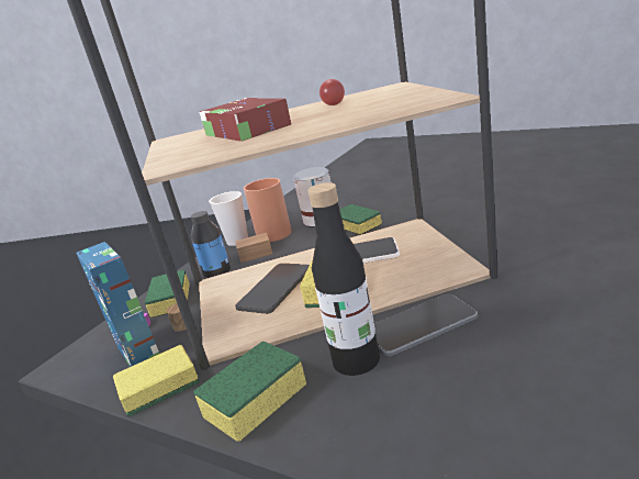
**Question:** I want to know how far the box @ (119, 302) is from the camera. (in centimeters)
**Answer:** 66.3 cm

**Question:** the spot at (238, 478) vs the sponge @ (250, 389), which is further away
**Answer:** The spot at (238, 478)

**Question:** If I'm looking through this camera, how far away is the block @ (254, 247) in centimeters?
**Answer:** 96.0 cm

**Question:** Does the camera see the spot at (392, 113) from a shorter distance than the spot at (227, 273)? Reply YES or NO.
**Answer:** YES

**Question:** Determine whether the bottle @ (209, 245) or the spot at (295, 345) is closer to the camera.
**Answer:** The spot at (295, 345)

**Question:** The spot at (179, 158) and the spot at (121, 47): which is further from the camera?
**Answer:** The spot at (121, 47)

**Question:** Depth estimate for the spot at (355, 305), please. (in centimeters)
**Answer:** 57.0 cm

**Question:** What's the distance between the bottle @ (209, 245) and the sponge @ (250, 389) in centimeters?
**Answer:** 40.0 cm

